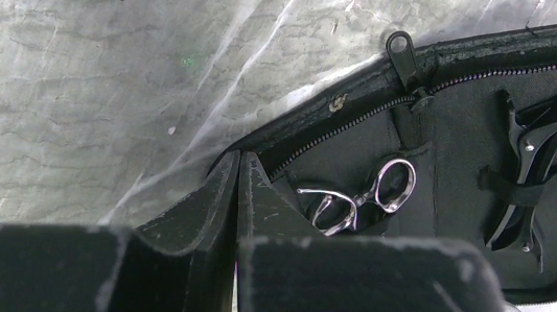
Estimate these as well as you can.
After a horizontal flip of this frame, like a selfie preview, where would the slim silver metal scissors appear: right or left? Left
Would a rule saying the gripper must be to the right of the slim silver metal scissors, in the camera's view, be satisfied? No
